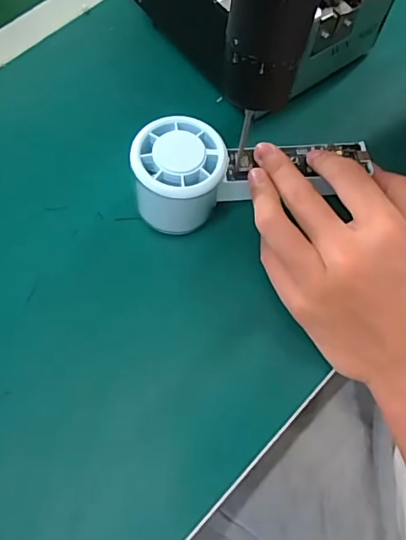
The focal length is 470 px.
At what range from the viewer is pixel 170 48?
15.06 inches

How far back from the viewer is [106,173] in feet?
1.141

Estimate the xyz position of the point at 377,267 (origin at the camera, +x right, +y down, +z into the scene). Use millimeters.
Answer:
(84, -3, 243)

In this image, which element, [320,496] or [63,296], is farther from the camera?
[320,496]

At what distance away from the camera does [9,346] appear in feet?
0.986

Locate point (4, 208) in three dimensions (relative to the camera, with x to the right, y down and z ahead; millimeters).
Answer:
(-145, -45, 330)

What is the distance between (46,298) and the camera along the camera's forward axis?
0.311 metres

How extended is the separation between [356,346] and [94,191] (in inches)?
7.89

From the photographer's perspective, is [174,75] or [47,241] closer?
[47,241]

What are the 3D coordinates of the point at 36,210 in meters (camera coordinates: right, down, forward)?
(-0.121, -0.044, 0.331)

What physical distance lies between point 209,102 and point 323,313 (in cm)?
19.4

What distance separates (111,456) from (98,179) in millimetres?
185

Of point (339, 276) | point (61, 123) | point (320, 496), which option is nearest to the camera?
point (339, 276)

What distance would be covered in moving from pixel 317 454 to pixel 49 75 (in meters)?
0.401

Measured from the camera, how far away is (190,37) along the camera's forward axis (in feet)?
1.275

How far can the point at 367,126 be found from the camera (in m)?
0.362

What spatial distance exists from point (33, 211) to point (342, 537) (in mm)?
353

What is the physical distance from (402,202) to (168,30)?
244 millimetres

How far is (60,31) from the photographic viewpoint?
39.0cm

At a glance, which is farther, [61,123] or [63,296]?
[61,123]

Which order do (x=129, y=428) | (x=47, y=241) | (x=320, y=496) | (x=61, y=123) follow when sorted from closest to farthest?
(x=129, y=428) < (x=47, y=241) < (x=61, y=123) < (x=320, y=496)

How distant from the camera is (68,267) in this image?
12.48 inches

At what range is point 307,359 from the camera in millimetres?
299
